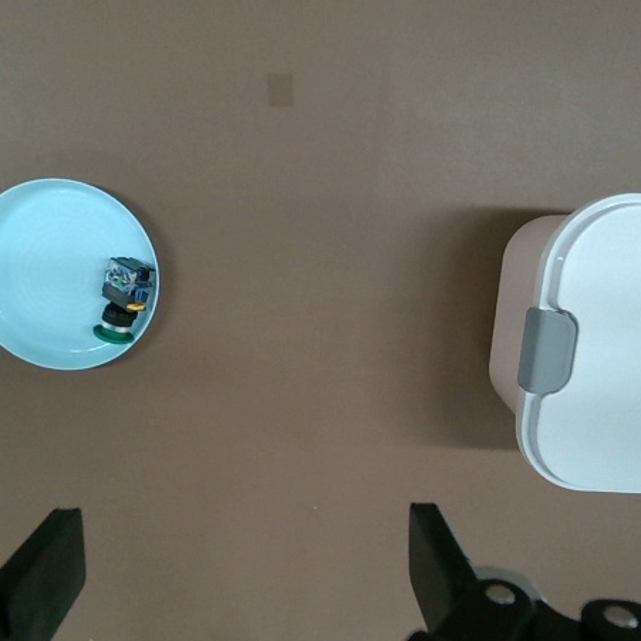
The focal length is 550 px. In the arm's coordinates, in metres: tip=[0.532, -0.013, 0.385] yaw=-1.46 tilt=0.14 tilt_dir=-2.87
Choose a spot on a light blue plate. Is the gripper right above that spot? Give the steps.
Light blue plate: pixel (41, 243)
Spot straight below the gripper: (264, 278)
Error right in the picture ≈ -0.213 m
Error up in the picture ≈ 0.041 m
Picture right, in the arm's axes = (cos(yaw), sin(yaw)) = (cos(-1.46), sin(-1.46)) = (0.111, -0.994)
Picture up, in the arm's axes = (-sin(yaw), cos(yaw)) = (0.994, 0.111)
Move = error right × picture right + error up × picture up = -0.213 × (0.111, -0.994) + 0.041 × (0.994, 0.111) = (0.017, 0.216) m
New position = tip + move = (0.532, -0.013) + (0.017, 0.216) = (0.549, 0.203) m
Distance to move = √(0.017² + 0.216²) = 0.217 m
Lined up (within 0.02 m)? 0.217 ≥ 0.02, so no
